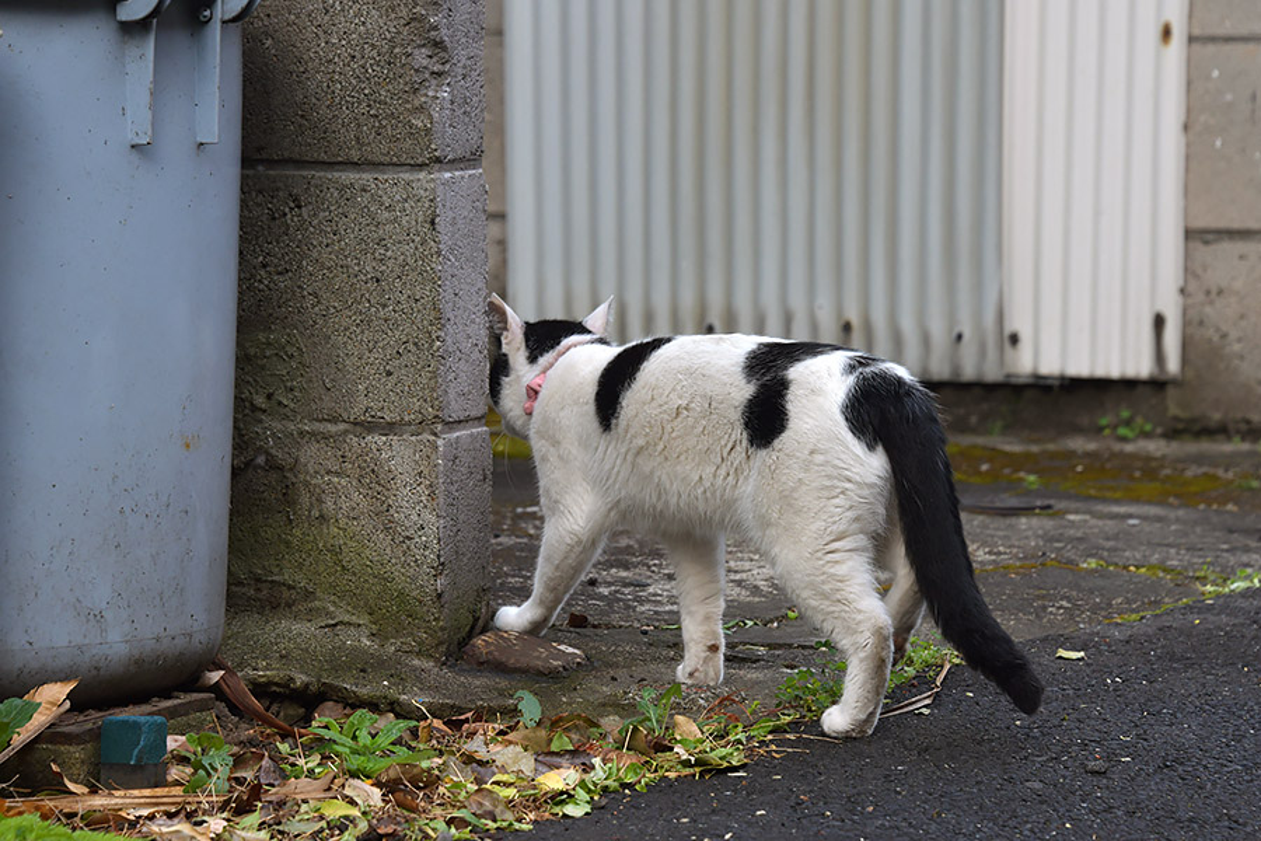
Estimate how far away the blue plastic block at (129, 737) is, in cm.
626.2
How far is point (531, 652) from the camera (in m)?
7.79
